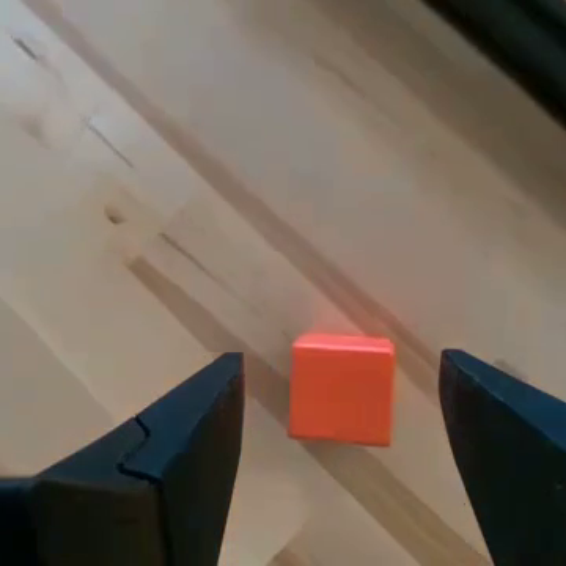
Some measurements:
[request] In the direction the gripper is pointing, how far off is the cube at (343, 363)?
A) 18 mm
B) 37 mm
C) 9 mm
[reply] B) 37 mm
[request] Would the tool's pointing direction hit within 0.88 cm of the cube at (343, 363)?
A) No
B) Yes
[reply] A) No
